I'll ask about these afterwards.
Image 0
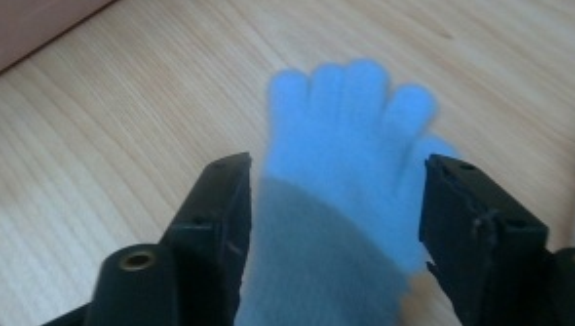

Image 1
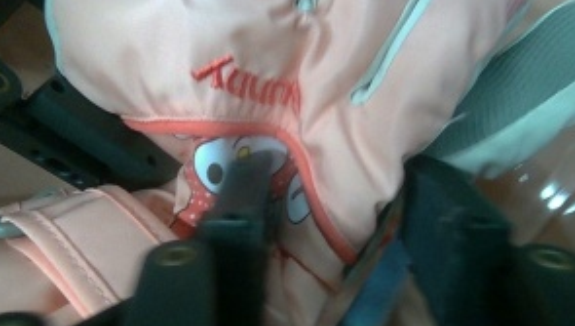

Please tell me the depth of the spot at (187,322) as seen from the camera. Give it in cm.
5.4cm

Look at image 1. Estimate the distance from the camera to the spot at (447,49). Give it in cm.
8.2cm

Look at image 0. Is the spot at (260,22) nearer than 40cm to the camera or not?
yes

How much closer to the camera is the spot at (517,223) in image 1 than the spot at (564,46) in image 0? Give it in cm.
5.3cm

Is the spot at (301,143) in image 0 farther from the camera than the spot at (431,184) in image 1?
yes

